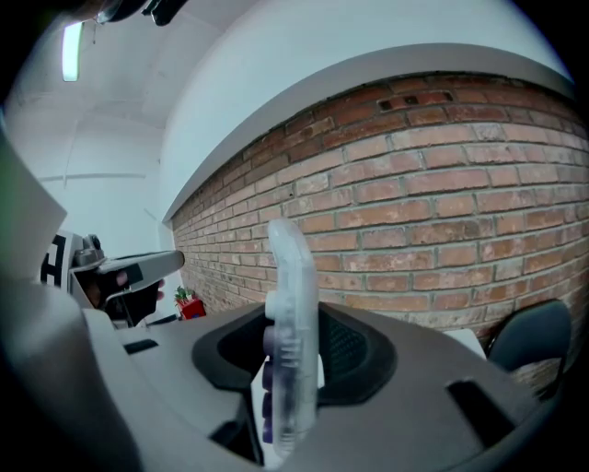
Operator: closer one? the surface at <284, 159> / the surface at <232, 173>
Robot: The surface at <284, 159>.
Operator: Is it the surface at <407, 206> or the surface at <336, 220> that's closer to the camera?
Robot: The surface at <407, 206>.
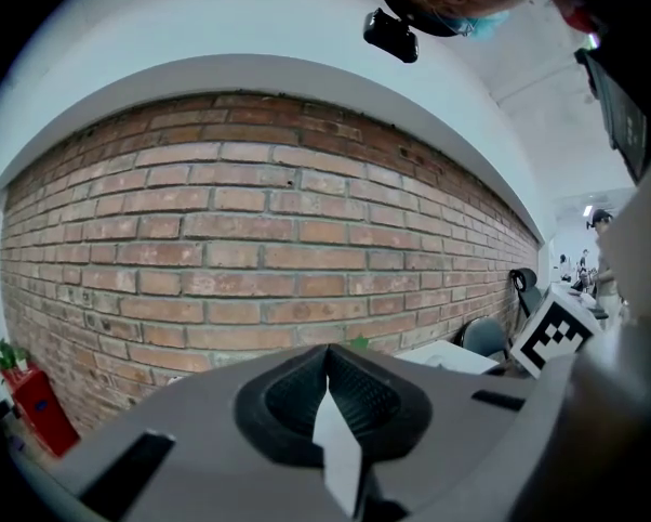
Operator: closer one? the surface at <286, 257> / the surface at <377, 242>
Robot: The surface at <286, 257>.
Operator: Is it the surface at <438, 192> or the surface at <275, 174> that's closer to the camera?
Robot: The surface at <275, 174>.
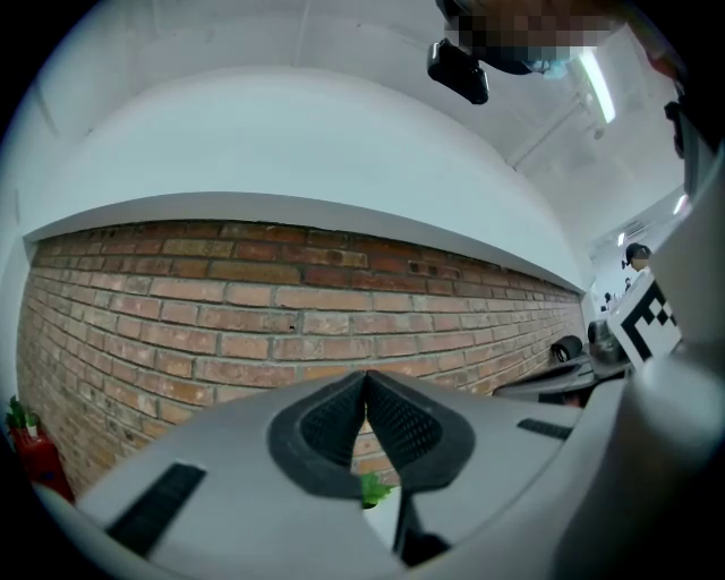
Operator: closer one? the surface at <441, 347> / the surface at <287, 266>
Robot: The surface at <287, 266>.
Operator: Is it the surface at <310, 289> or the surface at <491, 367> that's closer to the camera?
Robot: The surface at <310, 289>.
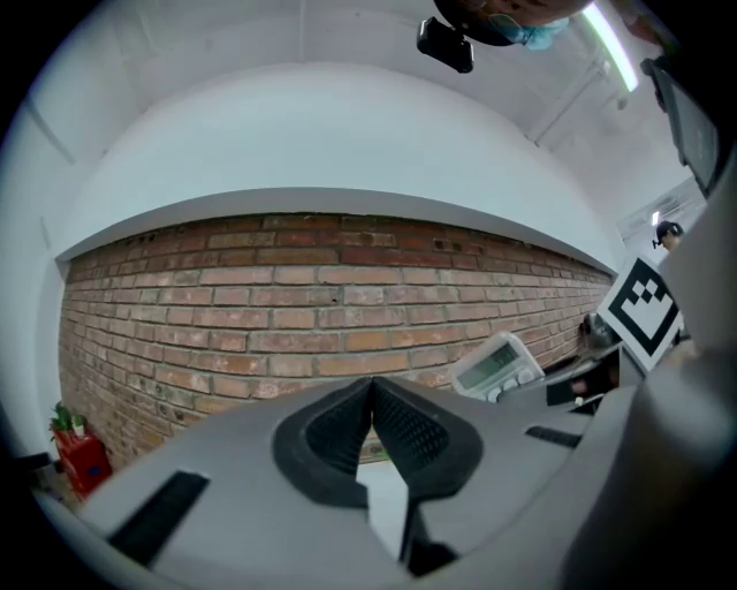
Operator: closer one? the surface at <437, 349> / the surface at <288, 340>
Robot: The surface at <288, 340>.
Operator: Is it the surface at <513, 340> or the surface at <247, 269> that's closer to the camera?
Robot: The surface at <513, 340>.
